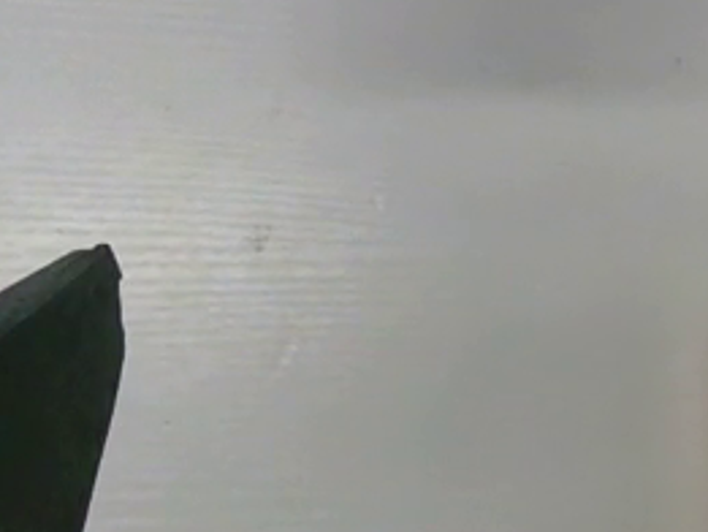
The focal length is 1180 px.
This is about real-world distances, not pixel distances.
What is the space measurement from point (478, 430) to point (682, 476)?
0.187 ft

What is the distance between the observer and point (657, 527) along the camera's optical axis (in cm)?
31.5

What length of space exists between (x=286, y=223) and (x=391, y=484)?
0.249 feet

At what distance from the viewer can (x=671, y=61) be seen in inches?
13.75

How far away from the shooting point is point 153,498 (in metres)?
0.311

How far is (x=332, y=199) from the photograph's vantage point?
13.10 inches

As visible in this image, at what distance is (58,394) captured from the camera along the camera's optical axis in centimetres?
13.1

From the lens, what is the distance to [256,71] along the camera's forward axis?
1.117 feet

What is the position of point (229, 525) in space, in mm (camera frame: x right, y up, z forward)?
(-30, -65, 310)

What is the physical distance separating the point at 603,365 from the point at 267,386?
9.2cm

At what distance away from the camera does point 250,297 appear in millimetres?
324

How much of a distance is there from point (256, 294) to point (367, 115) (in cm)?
6.1

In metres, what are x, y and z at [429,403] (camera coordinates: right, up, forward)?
(0.021, -0.036, 0.320)

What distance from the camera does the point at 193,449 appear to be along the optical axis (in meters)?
0.314

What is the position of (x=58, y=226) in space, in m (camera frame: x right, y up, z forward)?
(-0.079, 0.011, 0.327)

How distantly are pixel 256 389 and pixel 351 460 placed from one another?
3.1 cm

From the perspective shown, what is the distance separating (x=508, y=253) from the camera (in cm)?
33.2
